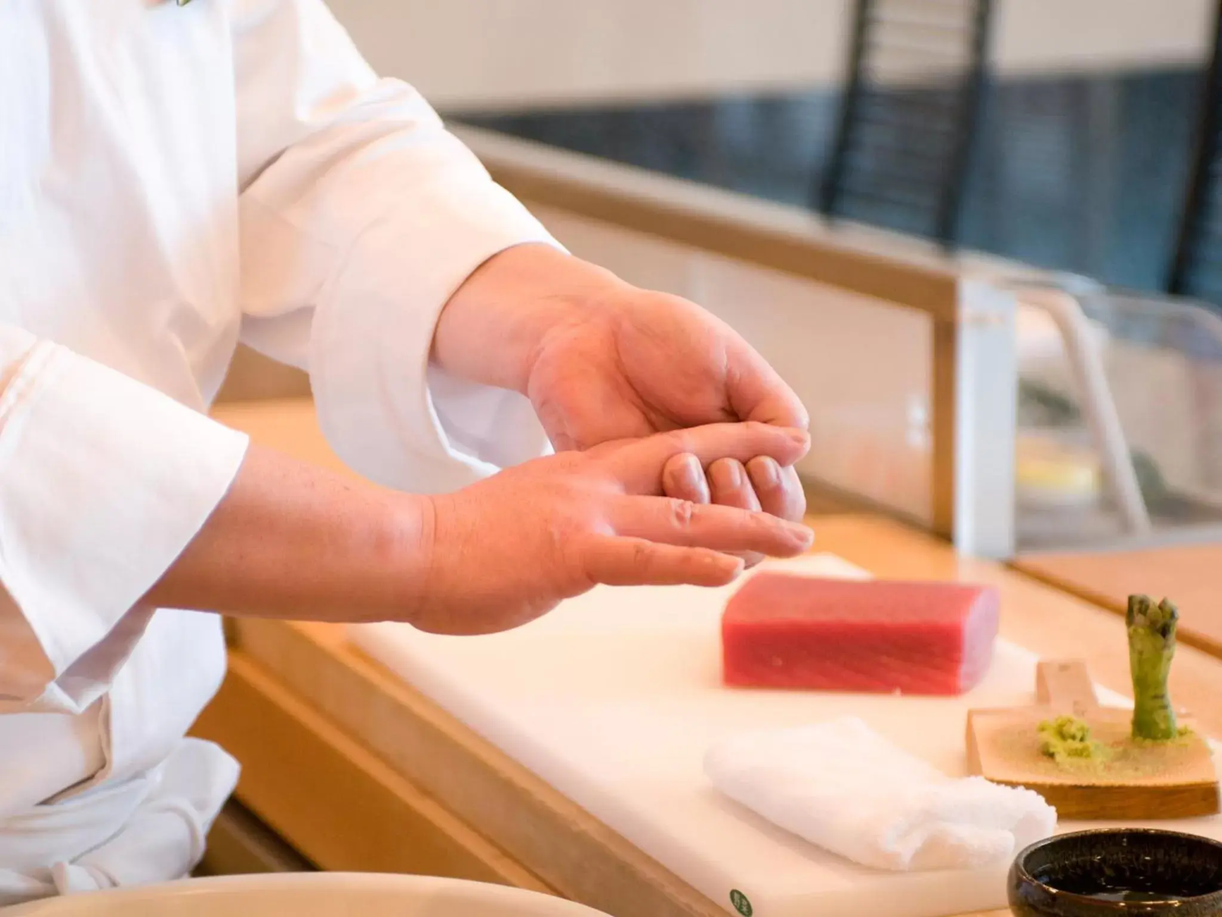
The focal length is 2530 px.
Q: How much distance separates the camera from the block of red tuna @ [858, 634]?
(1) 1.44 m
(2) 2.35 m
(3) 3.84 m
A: 1
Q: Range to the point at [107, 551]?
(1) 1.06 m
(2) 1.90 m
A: 1
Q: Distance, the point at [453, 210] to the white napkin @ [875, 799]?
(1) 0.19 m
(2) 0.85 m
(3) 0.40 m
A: 3
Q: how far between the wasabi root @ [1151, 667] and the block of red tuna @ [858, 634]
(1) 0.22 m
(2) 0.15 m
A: 1
